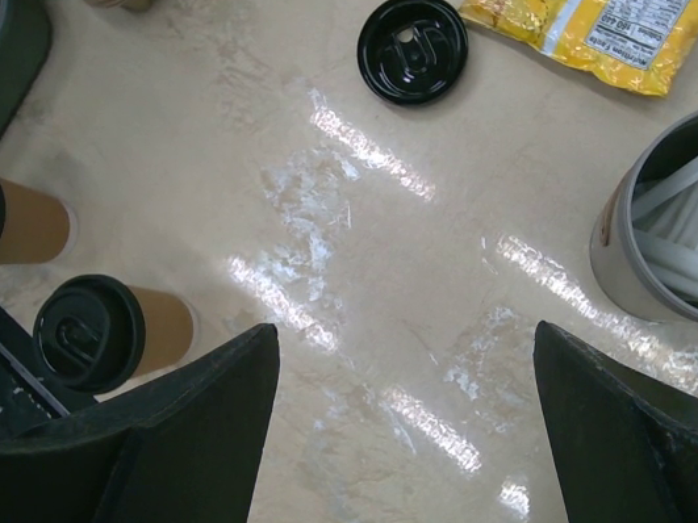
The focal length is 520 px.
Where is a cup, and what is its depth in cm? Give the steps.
Location: (105, 330)
Edges: (97, 393), (127, 285)
Size in the image = √((127 − 97)² + (393 − 285)²) = 112 px
True size ≈ 7.9 cm
Depth = focal length × true size ÷ size in the image = 520 × 7.9 ÷ 112 = 36.7 cm
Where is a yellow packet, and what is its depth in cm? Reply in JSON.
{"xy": [619, 15], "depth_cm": 37.1}
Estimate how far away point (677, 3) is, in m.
0.36
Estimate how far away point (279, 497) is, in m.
0.43
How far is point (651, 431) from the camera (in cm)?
7.7
